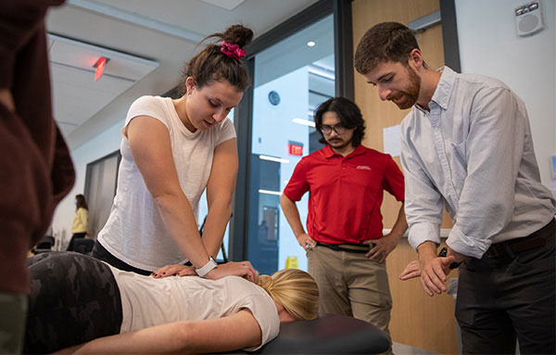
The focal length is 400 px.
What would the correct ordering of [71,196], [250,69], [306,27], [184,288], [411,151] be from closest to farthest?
[184,288] → [411,151] → [306,27] → [250,69] → [71,196]

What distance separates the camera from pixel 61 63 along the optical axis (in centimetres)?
438

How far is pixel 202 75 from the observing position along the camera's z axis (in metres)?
1.38

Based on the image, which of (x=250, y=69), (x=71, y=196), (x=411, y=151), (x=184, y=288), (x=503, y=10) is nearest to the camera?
(x=184, y=288)

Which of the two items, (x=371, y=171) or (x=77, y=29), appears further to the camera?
(x=77, y=29)

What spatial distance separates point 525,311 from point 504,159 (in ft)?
1.49

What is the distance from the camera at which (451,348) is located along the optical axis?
2.07 m

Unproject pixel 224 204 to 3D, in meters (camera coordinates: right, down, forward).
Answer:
(-0.19, 0.10, 1.44)

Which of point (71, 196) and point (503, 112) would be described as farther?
point (71, 196)

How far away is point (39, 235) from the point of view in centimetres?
50

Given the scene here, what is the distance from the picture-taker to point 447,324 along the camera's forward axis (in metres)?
2.12

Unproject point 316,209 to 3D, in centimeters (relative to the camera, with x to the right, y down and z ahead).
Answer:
(20, 17, 209)

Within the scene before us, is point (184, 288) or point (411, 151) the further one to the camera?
point (411, 151)

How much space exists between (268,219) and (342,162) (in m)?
2.15

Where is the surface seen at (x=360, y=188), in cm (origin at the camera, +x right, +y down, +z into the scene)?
(40, 5, 198)

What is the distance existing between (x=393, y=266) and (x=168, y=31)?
2955mm

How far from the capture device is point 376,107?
268 cm

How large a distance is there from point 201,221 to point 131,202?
3334 millimetres

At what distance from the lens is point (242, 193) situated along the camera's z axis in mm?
4070

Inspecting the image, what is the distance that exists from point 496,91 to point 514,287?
0.60 metres

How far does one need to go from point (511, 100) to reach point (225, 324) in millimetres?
1058

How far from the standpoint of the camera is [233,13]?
11.7 feet

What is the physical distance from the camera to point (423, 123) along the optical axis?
4.85 ft
